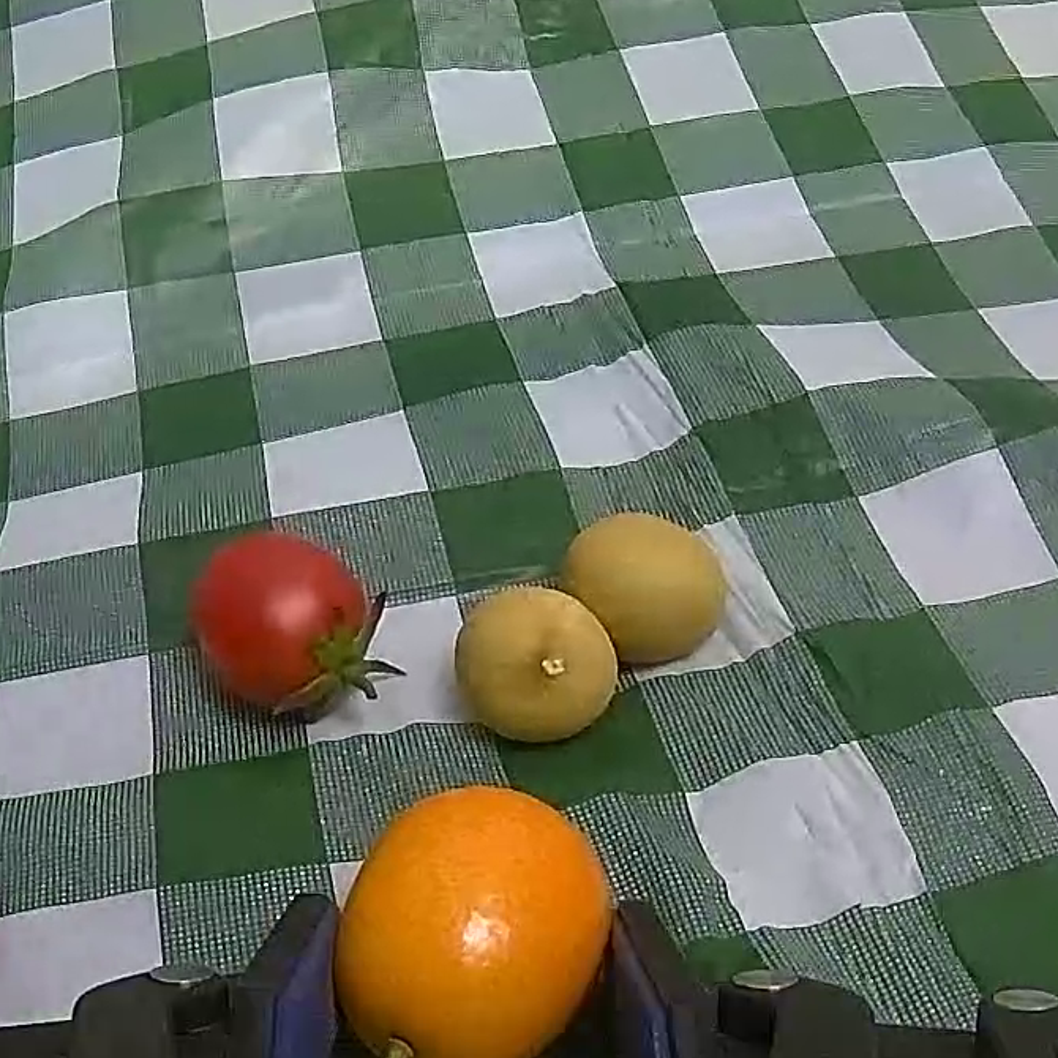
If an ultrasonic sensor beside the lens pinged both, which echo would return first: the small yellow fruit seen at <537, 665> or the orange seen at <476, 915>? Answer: the orange
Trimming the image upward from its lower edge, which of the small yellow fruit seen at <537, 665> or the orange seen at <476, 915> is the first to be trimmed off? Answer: the orange
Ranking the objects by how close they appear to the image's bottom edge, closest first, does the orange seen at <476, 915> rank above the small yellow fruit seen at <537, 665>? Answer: yes
